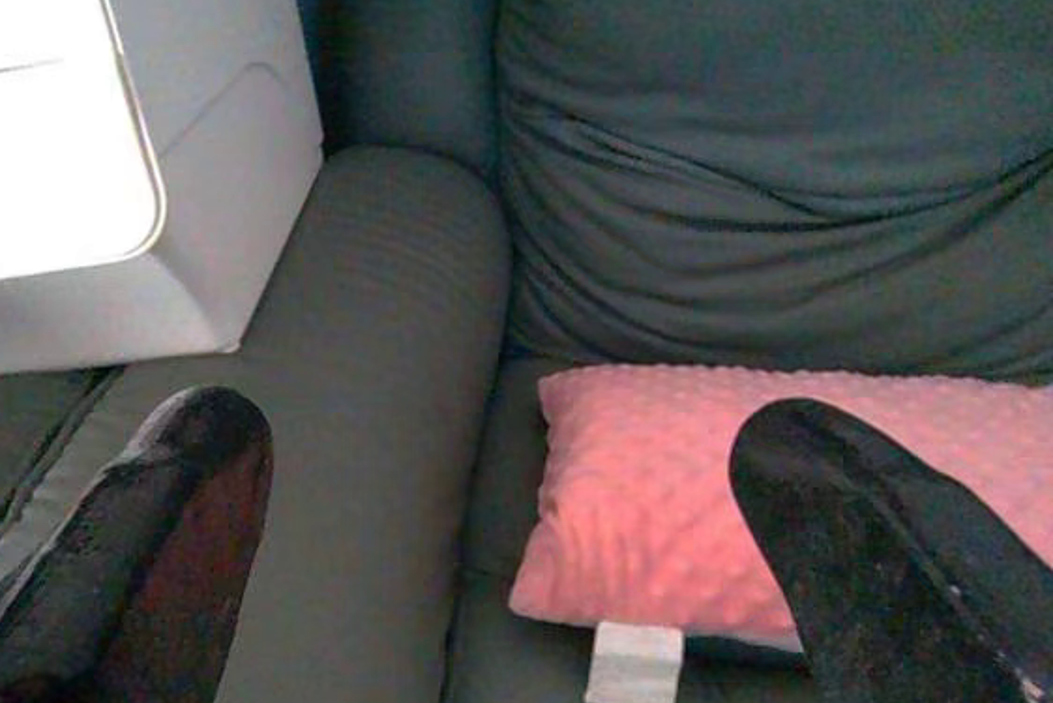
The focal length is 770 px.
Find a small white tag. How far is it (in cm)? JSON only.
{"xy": [634, 668], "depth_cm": 39.4}
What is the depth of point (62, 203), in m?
0.31
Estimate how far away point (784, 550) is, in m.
0.09
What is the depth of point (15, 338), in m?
0.42
